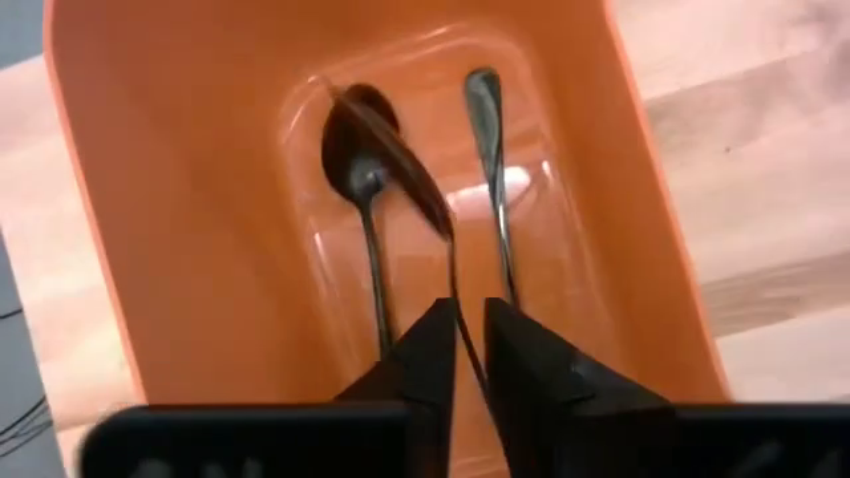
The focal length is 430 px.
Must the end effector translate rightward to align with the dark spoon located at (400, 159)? no
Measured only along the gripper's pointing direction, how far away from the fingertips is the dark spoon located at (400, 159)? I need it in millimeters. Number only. 130
